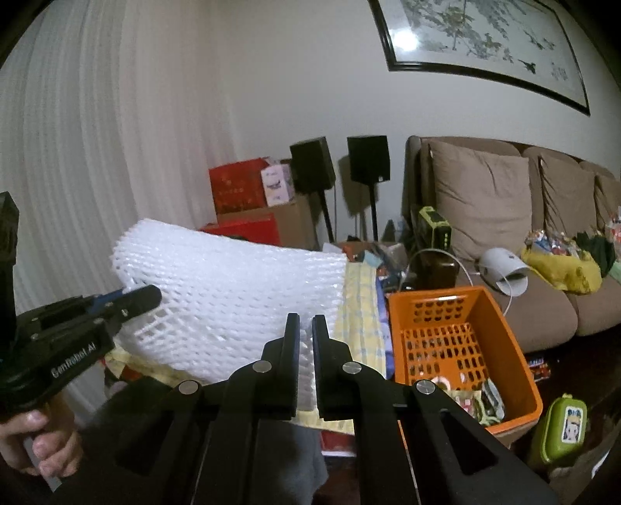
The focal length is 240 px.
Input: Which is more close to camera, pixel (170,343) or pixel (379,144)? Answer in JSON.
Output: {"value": "pixel (170,343)"}
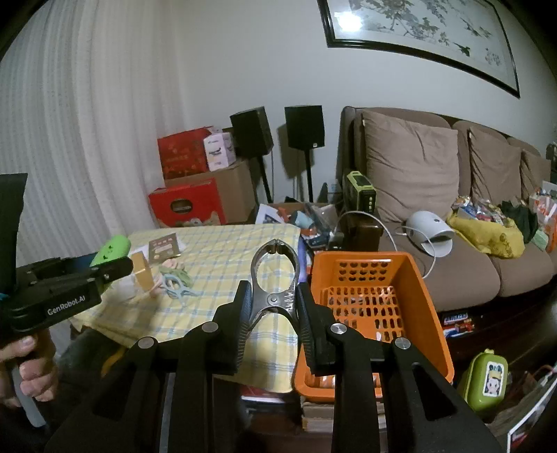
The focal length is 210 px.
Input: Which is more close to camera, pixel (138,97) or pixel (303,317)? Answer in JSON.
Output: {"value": "pixel (303,317)"}
